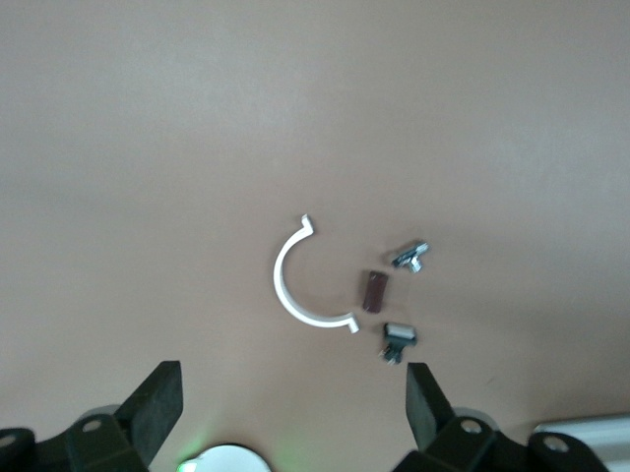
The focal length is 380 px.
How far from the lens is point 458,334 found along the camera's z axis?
614 millimetres

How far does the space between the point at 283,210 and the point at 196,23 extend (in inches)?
11.52

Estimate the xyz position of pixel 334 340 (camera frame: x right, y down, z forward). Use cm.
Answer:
(2.6, 16.6, 63.0)

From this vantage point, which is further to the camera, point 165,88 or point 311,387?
point 311,387

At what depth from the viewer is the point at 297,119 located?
55.5 centimetres

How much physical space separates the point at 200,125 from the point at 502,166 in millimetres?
448

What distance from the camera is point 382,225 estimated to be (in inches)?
22.92

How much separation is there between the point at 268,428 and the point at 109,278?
1.237ft

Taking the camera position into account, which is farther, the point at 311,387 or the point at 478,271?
the point at 311,387

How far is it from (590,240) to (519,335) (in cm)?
18.0

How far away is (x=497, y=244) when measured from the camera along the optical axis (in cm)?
57.7

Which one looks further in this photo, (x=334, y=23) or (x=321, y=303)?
(x=321, y=303)

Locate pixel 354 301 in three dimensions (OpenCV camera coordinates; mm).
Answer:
(59, 98, 612)

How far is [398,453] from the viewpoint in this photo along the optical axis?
2.202ft

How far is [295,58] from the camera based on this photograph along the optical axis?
53.7 centimetres

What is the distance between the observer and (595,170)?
54.4 centimetres

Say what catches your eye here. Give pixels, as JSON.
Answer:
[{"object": "white half ring", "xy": [282, 289]}]

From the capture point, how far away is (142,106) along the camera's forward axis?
565 millimetres
